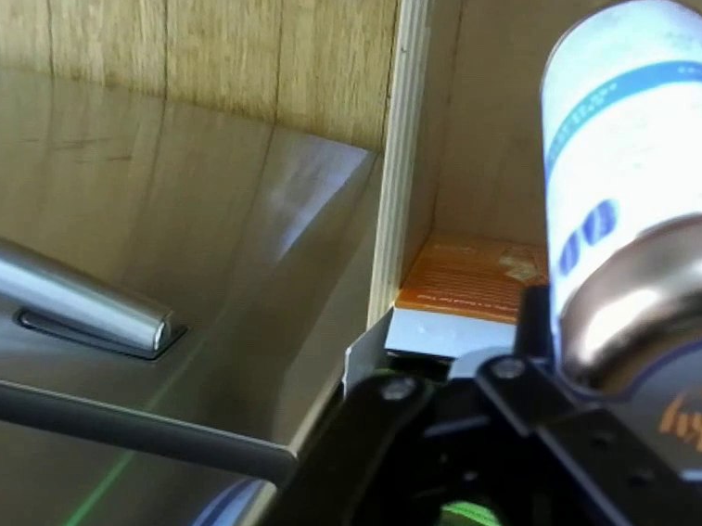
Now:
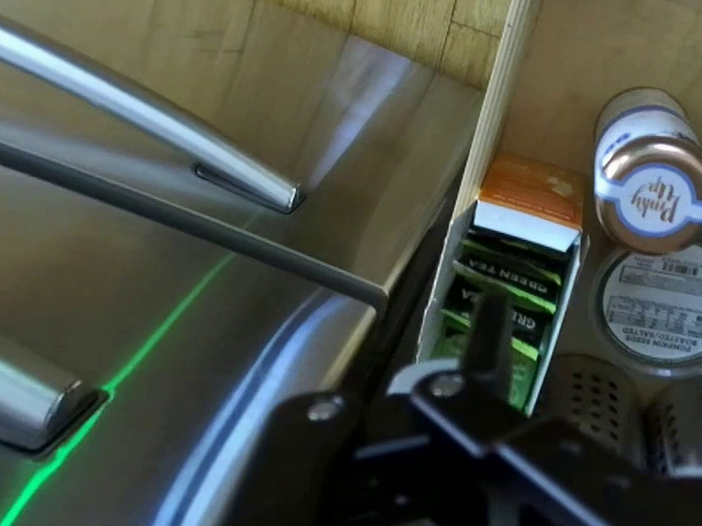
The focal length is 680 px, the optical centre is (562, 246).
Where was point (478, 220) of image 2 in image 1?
[394, 337]
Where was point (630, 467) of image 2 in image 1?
on the gripper
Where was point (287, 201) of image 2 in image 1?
[152, 341]
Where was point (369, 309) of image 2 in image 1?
[267, 483]
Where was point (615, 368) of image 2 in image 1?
hidden
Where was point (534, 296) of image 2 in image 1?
hidden
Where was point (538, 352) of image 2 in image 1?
hidden
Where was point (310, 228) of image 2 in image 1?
[186, 373]
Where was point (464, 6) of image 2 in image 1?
hidden
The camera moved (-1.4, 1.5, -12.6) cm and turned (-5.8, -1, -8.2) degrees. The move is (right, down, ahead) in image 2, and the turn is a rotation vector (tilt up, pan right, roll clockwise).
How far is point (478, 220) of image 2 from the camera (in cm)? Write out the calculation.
Same point in image 1: (394, 337)
Lens distortion: small
Corrected for the turn = (394, 337) rotated by (5.8, 1, 8.2) degrees = (401, 244)
Parallax in x = 401 - 478 = -77 px
Pixels from centre = 401 - 562 = -161 px
Depth = (focal length * move right - pixels from centre * move ahead) / parallax = (680 * (-1.4) - (-161) * (-12.6)) / (-77) = (-952 - 2028.6) / (-77) = -2980.6 / (-77) = 38.7 cm
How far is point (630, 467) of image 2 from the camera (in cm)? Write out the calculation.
Same point in image 1: it moves with the camera, so can't triangulate
Estimated depth ≈ 9.0 cm
